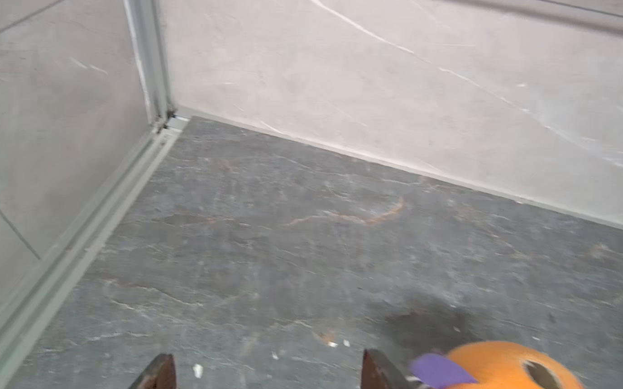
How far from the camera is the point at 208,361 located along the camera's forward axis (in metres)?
0.270

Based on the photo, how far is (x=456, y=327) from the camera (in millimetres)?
350

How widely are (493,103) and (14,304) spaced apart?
60.4 centimetres

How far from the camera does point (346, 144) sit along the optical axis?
51.0 centimetres

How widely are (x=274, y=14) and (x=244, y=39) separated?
0.054 meters

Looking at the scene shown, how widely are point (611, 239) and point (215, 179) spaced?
0.554m

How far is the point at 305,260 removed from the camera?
36.2 centimetres

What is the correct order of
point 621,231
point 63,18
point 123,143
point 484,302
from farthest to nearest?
point 621,231 > point 123,143 > point 484,302 > point 63,18

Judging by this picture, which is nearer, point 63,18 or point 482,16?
point 63,18

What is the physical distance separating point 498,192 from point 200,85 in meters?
0.486

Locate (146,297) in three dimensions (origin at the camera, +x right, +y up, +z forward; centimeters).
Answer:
(-17.2, -10.0, 29.3)

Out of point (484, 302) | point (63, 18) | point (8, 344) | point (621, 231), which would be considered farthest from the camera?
point (621, 231)

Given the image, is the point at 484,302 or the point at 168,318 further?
the point at 484,302

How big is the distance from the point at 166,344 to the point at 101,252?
0.425 ft

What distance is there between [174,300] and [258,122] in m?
0.298

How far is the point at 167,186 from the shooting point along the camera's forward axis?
38.7cm

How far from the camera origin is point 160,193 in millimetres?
378

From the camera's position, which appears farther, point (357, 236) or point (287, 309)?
point (357, 236)

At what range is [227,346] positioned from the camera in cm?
28.3

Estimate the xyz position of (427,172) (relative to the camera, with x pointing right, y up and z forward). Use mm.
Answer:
(174, 32, 501)

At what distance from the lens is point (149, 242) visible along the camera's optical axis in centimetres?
33.2

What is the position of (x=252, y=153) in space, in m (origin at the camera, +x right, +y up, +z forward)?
(-0.091, 0.058, 0.455)

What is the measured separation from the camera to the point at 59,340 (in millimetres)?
251
